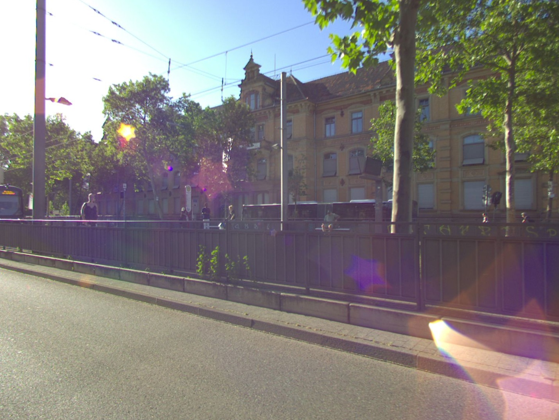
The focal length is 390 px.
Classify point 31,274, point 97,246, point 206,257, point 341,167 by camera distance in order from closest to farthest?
point 206,257
point 97,246
point 31,274
point 341,167

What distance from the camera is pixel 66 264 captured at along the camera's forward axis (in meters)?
8.78

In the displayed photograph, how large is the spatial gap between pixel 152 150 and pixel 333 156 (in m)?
22.2

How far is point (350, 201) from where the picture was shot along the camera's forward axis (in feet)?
117

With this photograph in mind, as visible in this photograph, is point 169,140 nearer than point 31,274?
No

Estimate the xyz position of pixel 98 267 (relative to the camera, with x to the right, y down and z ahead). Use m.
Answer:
(-3.88, 1.19, 8.02)

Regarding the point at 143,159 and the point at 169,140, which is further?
the point at 143,159

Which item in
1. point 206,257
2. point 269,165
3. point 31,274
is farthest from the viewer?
point 269,165

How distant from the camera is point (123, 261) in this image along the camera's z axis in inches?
300

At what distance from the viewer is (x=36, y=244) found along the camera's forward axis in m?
10.2

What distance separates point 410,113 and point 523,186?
35179 mm

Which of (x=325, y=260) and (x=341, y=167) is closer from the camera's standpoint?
(x=325, y=260)

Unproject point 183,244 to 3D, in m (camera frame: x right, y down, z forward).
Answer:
(-1.67, 0.59, 6.65)

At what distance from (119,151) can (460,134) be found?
3341 centimetres

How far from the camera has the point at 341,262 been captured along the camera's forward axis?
194 inches

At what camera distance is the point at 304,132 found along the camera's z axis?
44.7 m

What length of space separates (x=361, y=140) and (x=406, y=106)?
128 ft

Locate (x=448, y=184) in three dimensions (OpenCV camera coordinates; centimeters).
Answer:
(1542, -234, 3786)

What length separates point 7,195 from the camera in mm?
25113

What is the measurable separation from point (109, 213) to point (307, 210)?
4614 cm

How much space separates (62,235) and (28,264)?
6.08ft

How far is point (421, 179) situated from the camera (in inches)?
1548

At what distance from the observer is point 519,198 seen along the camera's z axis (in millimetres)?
35191
